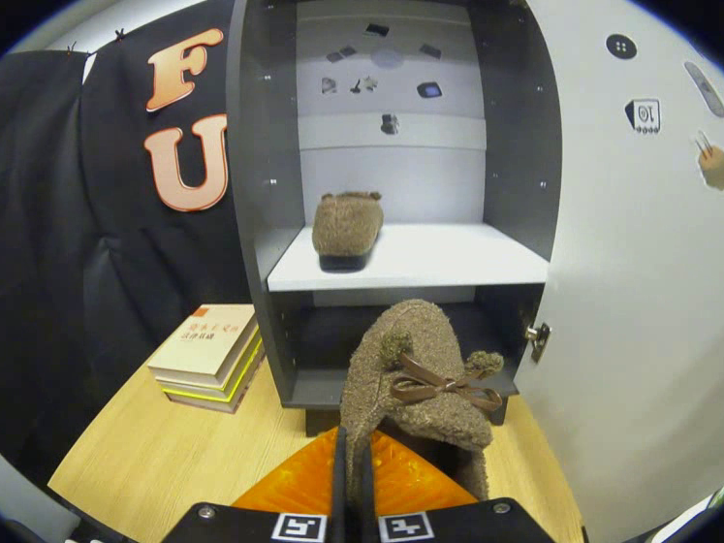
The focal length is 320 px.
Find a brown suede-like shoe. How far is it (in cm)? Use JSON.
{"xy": [349, 210], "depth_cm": 30.7}
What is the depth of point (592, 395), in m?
0.226
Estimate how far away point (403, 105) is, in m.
0.456
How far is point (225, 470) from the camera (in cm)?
38.8
